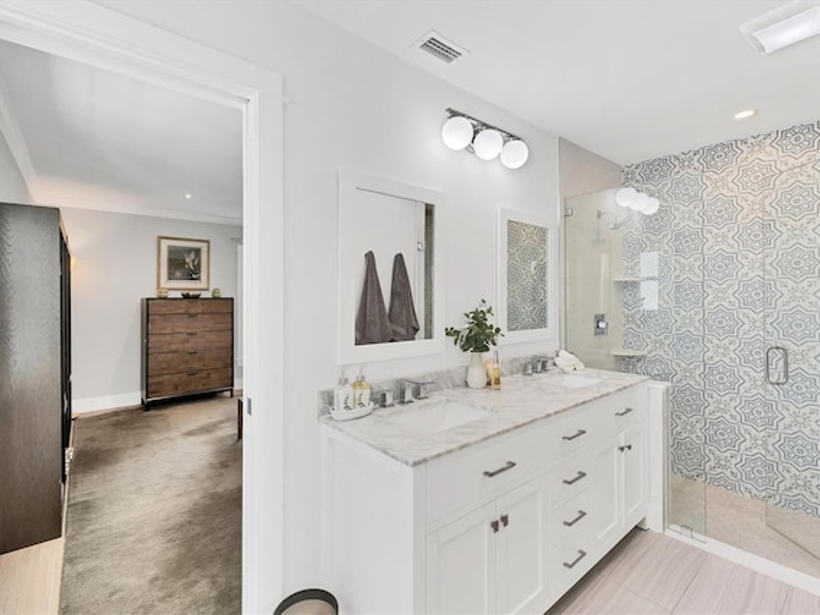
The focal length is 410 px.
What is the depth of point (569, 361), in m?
2.668
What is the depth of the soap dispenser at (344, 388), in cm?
164.7
